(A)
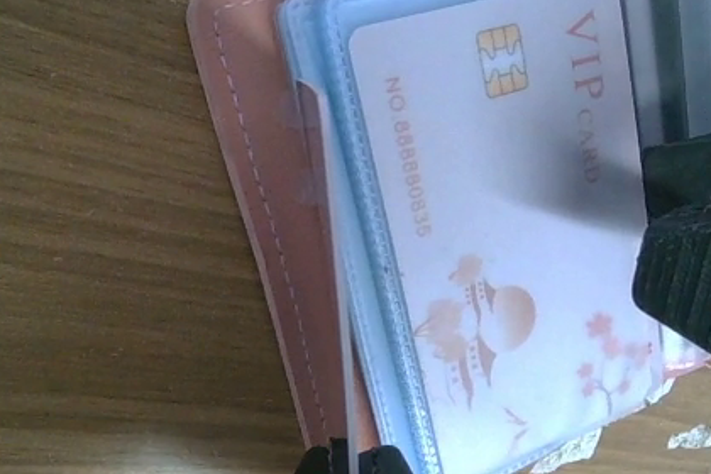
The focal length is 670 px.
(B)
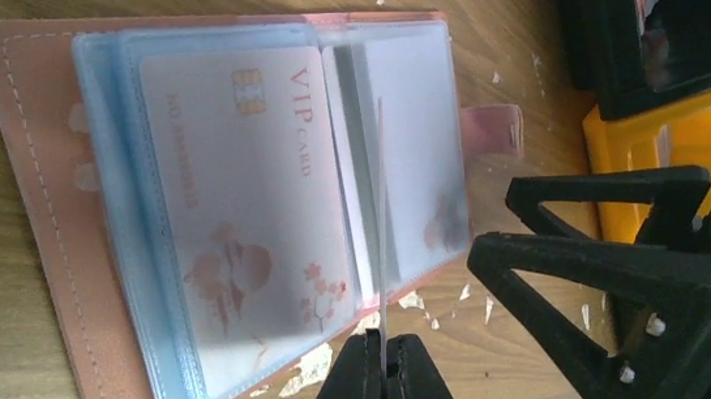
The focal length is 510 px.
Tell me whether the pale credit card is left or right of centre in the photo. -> left
